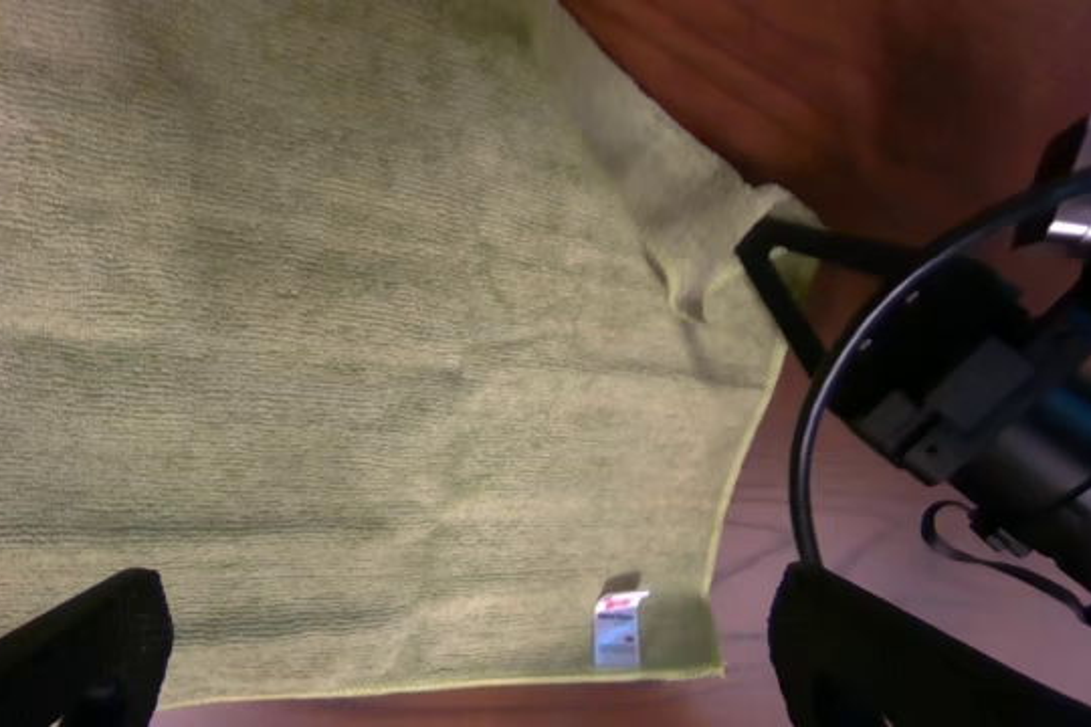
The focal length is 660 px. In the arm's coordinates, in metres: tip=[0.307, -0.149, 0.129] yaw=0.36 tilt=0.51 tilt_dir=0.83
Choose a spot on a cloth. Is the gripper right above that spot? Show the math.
Cloth: at (346, 384)
Going straight down, the gripper lands at: (266, 378)
Error right in the image ≈ 0.027 m
Error up in the image ≈ -0.005 m
Image right, in the arm's axes = (cos(yaw), sin(yaw)) = (cos(0.36), sin(0.36)) = (0.936, 0.352)
Image up, in the arm's axes = (-sin(yaw), cos(yaw)) = (-0.352, 0.936)
Move = error right · image right + error up · image up = 0.027 · (0.936, 0.352) + (-0.005) · (-0.352, 0.936) = (0.027, 0.005) m
Target = tip + move = (0.307, -0.149) + (0.027, 0.005) = (0.334, -0.144) m
Distance to move = √(0.027² + 0.005²) = 0.027 m
Lined up (within 0.02 m)? 0.027 ≥ 0.02, so no
